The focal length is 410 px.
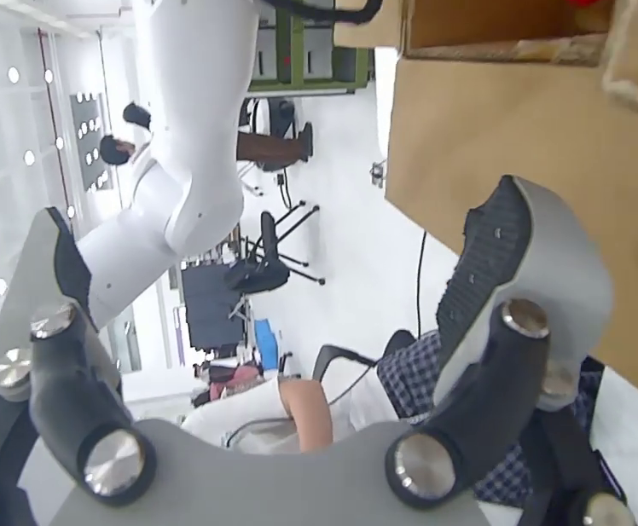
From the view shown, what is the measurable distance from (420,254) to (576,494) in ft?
6.068

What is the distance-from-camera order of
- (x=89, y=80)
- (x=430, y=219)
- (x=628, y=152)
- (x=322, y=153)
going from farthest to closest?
(x=89, y=80) > (x=322, y=153) > (x=430, y=219) > (x=628, y=152)

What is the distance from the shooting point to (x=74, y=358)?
74mm

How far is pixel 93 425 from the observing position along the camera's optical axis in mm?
66

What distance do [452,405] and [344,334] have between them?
9.594 feet

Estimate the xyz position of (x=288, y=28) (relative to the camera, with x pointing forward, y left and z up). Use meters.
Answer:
(1.686, 0.150, 1.048)

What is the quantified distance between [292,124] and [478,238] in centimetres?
343.9

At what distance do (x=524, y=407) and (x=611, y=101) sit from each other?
152mm

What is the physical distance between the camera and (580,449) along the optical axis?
3.27 inches

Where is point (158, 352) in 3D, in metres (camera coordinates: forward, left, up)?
(5.659, 2.243, -1.220)

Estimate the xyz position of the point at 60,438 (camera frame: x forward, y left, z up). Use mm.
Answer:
(65, 40, -27)

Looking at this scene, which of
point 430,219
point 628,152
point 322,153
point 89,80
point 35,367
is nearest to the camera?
point 35,367

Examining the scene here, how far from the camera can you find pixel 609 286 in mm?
81

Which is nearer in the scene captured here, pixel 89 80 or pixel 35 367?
pixel 35 367

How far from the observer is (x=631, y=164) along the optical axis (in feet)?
0.529

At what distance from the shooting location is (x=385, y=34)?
1.038 feet

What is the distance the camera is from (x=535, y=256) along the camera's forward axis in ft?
0.270

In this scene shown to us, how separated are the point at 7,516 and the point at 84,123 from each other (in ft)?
22.064

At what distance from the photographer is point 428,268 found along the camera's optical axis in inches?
73.71

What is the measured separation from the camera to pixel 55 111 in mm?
5313

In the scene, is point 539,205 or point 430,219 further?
point 430,219

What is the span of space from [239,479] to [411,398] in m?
0.877

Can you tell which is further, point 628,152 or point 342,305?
point 342,305
